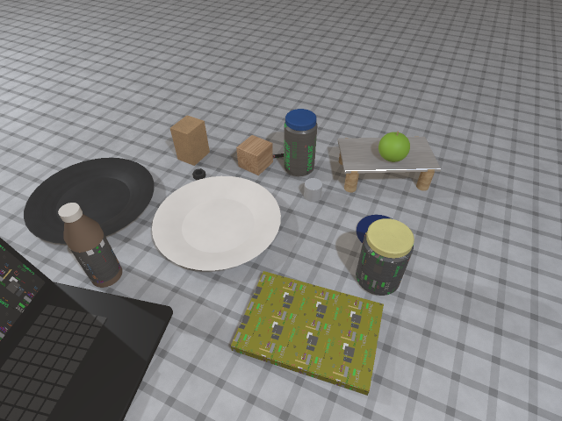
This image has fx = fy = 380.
Query: Tell me the distance from the camera to the plate seen at [96, 193].
a. 3.360 m
b. 1.685 m
c. 0.845 m
d. 0.424 m
Result: c. 0.845 m
Query: Estimate how far from the lens the box seen at [190, 139] is.
a. 2.588 m
b. 1.495 m
c. 0.864 m
Result: c. 0.864 m
Query: How far away from the viewer does the block seen at [255, 154] sit?
a. 1.633 m
b. 3.141 m
c. 0.849 m
d. 6.040 m
Result: c. 0.849 m
Query: Camera-to-point at [54, 360] range?
a. 0.353 m
b. 0.942 m
c. 0.577 m
Result: c. 0.577 m
Query: Where along the depth axis is the point at [15, 153], counting from the camera?
a. 0.952 m
b. 0.285 m
c. 0.637 m
d. 0.426 m
Result: a. 0.952 m
